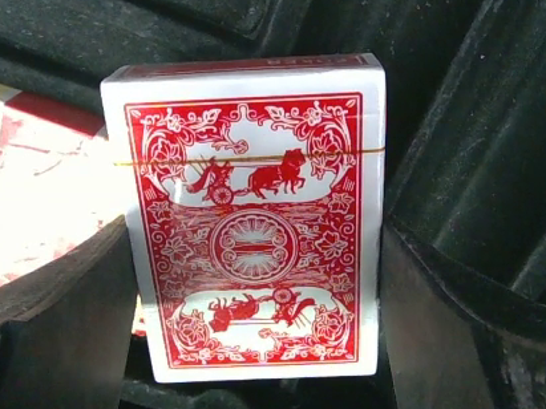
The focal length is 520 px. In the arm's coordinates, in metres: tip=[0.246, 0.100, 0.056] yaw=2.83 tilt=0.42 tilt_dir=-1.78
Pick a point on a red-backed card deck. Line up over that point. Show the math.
Red-backed card deck: at (250, 158)
Spot straight below the gripper: (262, 227)
Error right in the picture ≈ -0.001 m
Error up in the picture ≈ 0.029 m
Picture right, in the arm's axes = (cos(yaw), sin(yaw)) = (cos(2.83), sin(2.83)) = (-0.952, 0.307)
Picture up, in the arm's axes = (-sin(yaw), cos(yaw)) = (-0.307, -0.952)
Move = error right · picture right + error up · picture up = -0.001 · (-0.952, 0.307) + 0.029 · (-0.307, -0.952) = (-0.008, -0.028) m
New position = tip + move = (0.246, 0.100) + (-0.008, -0.028) = (0.238, 0.072) m
Distance to move = √((-0.008)² + (-0.028)²) = 0.029 m
Lined up before moving (within 0.02 m)? 0.029 ≥ 0.02, so no
